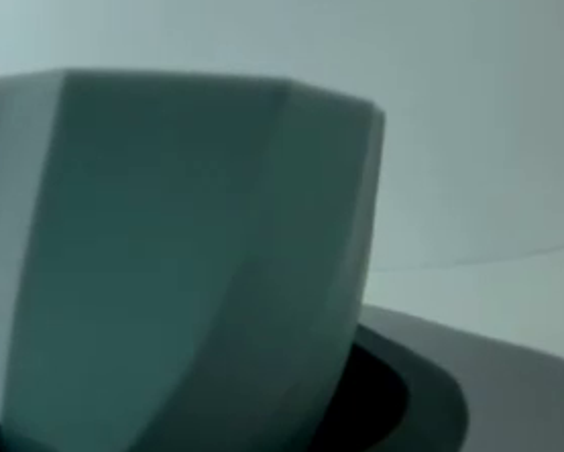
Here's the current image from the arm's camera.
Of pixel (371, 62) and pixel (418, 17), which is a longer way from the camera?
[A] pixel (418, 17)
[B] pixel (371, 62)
[B] pixel (371, 62)
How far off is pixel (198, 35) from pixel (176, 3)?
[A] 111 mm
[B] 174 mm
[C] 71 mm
[C] 71 mm
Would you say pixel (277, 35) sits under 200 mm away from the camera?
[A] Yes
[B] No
[B] No
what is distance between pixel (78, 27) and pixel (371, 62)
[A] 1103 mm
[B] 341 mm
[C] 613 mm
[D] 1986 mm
[C] 613 mm
